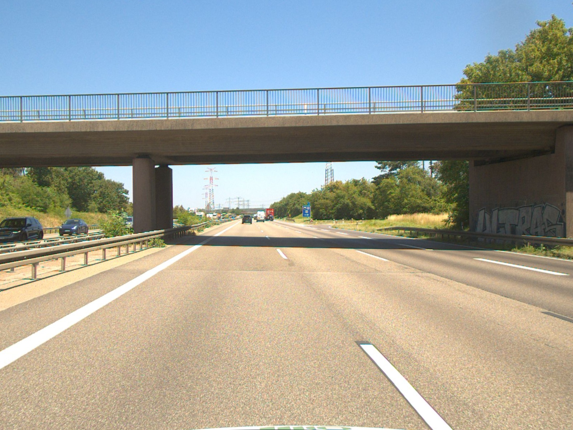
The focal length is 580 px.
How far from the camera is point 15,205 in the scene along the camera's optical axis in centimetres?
7821

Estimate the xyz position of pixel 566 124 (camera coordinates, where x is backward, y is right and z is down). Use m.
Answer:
(-28.41, 13.64, -4.19)

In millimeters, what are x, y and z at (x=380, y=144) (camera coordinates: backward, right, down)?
(-29952, 4829, -3444)

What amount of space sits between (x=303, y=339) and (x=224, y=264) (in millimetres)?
11302

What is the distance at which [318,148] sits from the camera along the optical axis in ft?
98.9

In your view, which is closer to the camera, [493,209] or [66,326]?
[66,326]

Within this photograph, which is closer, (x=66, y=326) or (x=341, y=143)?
(x=66, y=326)

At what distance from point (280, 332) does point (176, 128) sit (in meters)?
22.3

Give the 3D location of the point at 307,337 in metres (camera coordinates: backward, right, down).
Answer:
(-7.35, 0.26, 1.48)

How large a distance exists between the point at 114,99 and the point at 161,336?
23707 mm

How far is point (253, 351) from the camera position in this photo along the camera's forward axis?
261 inches

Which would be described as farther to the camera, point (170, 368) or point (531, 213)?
point (531, 213)

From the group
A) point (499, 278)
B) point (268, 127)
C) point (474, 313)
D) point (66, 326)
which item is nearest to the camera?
point (66, 326)

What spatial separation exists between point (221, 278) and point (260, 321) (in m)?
6.20

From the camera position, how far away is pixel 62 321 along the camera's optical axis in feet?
26.9

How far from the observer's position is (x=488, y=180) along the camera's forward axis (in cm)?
3726

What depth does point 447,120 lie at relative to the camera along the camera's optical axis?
27.8 m

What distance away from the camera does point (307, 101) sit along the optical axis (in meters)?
28.2

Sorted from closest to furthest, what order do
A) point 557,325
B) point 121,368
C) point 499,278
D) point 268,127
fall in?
point 121,368, point 557,325, point 499,278, point 268,127

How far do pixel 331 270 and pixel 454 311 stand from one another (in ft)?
25.2

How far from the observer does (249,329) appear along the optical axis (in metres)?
7.99

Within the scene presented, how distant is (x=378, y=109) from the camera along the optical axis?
28131 mm

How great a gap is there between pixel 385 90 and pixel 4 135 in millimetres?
19438
